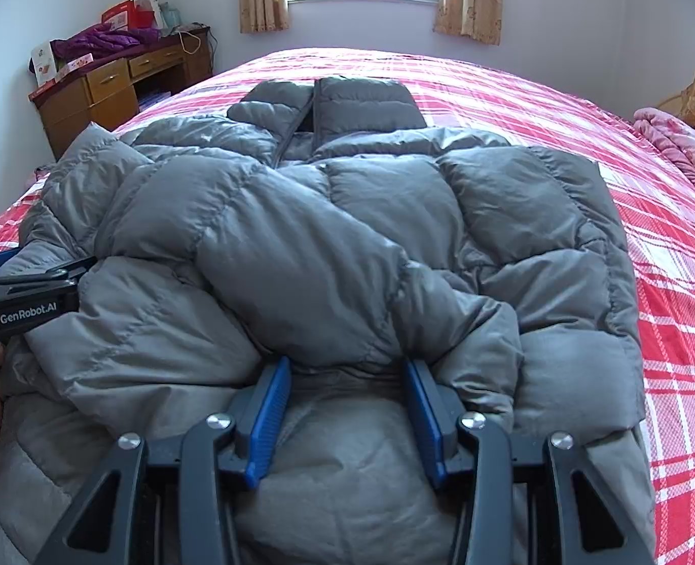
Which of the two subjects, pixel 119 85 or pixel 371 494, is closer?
pixel 371 494

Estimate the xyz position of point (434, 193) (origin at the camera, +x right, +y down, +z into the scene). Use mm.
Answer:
(46, -46, 153)

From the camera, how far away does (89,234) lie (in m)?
0.16

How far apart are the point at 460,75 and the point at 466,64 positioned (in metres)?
0.40

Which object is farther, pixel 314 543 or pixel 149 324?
pixel 149 324

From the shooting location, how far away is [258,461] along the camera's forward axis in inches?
2.75

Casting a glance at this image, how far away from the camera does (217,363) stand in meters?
0.10

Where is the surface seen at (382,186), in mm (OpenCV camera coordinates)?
(18, -49, 154)

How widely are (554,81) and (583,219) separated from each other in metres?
2.16

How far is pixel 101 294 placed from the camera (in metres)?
0.11

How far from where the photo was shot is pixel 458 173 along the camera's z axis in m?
0.16

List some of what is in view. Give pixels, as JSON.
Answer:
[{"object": "plaid bed", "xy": [680, 293]}]

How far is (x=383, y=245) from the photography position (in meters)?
0.12

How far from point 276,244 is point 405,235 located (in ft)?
0.19

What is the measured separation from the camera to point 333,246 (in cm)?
11.5

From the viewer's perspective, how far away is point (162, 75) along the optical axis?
4.688ft

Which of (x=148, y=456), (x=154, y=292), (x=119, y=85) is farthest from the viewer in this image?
(x=119, y=85)

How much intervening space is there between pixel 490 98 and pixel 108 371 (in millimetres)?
678
